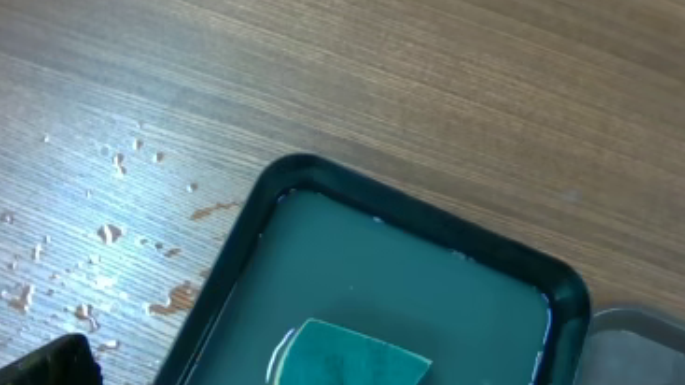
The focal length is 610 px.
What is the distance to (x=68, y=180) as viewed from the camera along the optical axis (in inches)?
14.12

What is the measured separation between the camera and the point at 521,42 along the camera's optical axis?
404 millimetres

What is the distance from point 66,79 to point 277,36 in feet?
0.42

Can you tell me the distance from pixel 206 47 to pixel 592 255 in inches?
10.76

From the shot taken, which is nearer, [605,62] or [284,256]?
[284,256]

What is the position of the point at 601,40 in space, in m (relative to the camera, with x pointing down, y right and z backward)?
(-0.108, 0.184, -0.408)

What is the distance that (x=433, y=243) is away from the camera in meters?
0.35

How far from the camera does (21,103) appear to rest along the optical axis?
0.37 metres

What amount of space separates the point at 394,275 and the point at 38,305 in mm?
188

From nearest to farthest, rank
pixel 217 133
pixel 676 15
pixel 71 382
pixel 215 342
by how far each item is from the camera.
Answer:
pixel 71 382, pixel 215 342, pixel 217 133, pixel 676 15

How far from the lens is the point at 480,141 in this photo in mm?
379

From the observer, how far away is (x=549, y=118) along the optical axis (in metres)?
0.39

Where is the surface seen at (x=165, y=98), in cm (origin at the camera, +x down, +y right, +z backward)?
(-5.8, -10.7, -37.8)

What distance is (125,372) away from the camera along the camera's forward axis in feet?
1.07

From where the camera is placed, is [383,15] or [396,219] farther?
[383,15]

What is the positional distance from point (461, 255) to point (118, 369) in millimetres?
192

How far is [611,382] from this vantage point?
33.3 cm

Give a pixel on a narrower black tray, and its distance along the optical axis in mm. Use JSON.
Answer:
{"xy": [422, 273], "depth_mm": 346}
